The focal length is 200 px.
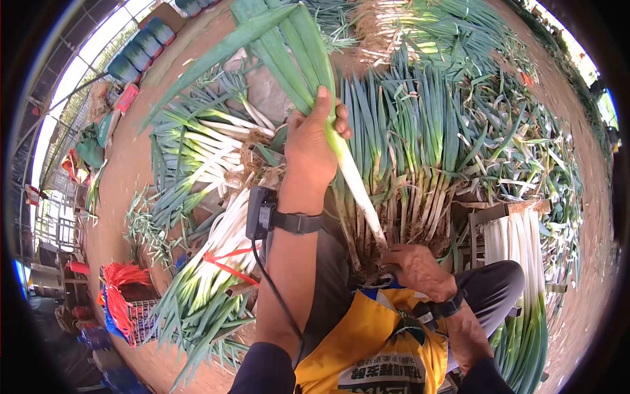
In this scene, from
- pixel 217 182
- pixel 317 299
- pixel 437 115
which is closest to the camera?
pixel 317 299

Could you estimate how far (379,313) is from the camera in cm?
35.6

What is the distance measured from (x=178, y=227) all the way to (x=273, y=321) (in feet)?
3.177

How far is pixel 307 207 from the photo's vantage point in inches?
9.56

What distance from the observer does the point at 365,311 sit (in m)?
0.350

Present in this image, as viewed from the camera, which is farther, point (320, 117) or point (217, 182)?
point (217, 182)

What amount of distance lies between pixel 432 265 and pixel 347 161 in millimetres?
241

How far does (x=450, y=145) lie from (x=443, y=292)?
62.8 centimetres

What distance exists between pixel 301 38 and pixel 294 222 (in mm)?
235

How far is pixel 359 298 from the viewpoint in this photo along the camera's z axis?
34.5 centimetres

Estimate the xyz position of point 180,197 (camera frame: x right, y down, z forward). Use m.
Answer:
(-0.708, -0.004, 0.862)

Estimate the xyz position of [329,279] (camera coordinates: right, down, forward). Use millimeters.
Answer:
(18, 135, 317)

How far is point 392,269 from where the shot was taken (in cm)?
37.5

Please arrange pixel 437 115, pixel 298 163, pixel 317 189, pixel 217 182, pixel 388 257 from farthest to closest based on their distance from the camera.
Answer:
pixel 217 182 > pixel 437 115 > pixel 388 257 > pixel 317 189 > pixel 298 163

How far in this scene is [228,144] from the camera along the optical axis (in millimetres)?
757

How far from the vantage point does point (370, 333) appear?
1.071 ft

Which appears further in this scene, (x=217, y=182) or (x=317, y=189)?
(x=217, y=182)

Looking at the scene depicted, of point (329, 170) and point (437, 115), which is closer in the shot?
point (329, 170)

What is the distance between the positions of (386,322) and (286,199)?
337 mm

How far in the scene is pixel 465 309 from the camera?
0.250m

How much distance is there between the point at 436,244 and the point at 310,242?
60.1cm

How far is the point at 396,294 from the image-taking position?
0.480 metres

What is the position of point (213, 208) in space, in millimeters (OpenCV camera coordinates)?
(-510, 52, 895)
